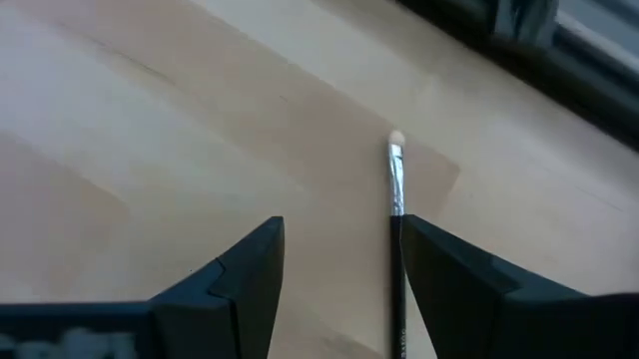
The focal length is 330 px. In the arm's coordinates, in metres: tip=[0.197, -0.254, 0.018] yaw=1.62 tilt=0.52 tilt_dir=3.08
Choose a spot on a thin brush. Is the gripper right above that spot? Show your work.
Thin brush: pixel (395, 140)
Spot straight below the gripper: (337, 230)
Offset right in the image ≈ 0.027 m
Offset up in the image ≈ 0.041 m
Image right, in the arm's axes = (cos(yaw), sin(yaw)) = (cos(1.62), sin(1.62)) = (-0.049, 0.999)
Image up, in the arm's axes = (-sin(yaw), cos(yaw)) = (-0.999, -0.049)
Move = offset right × image right + offset up × image up = 0.027 × (-0.049, 0.999) + 0.041 × (-0.999, -0.049) = (-0.042, 0.025) m
New position = tip + move = (0.197, -0.254) + (-0.042, 0.025) = (0.155, -0.229) m
Distance to move = √((-0.042)² + 0.025²) = 0.049 m
Lined up (within 0.02 m)? 0.049 ≥ 0.02, so no
